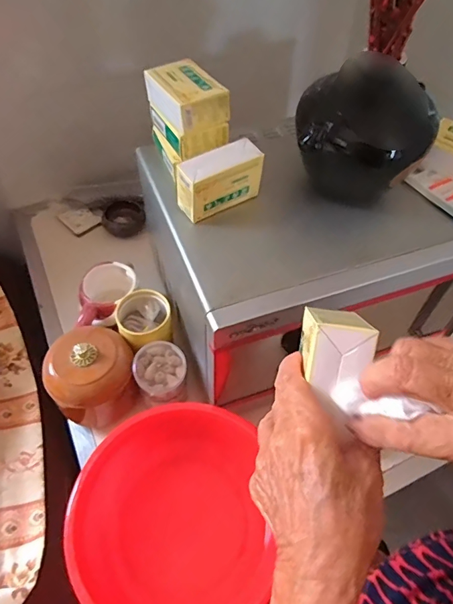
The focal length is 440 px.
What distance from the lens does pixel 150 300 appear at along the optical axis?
0.69m

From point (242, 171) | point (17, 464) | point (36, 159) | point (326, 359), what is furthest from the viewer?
point (36, 159)

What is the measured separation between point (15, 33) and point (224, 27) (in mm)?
417

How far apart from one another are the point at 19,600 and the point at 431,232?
0.69 meters

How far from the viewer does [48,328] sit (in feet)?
2.61

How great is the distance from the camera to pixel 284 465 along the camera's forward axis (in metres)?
0.26

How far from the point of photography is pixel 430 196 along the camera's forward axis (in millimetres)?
594

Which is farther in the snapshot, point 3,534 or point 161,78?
point 3,534

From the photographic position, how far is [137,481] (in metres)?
0.62

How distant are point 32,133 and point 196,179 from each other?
2.105ft

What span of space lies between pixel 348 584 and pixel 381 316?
1.878 ft

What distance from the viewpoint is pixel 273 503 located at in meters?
0.26

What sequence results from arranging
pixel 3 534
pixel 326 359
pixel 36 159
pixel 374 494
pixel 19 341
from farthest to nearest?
pixel 36 159 → pixel 19 341 → pixel 3 534 → pixel 326 359 → pixel 374 494

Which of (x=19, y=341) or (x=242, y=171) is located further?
(x=19, y=341)

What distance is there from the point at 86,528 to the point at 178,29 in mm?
910

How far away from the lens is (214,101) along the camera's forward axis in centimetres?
52.6

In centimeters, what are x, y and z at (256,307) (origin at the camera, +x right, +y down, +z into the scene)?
(3.4, 0.6, 49.0)

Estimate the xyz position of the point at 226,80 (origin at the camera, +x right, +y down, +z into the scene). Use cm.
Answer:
(-0.1, -49.4, 97.0)

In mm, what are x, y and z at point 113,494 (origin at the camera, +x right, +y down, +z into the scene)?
(-155, 264, 597)

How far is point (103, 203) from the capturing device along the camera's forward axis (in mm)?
952

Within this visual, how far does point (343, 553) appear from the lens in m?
0.22

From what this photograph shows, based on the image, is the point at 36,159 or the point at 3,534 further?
the point at 36,159

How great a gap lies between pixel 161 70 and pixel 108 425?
505mm
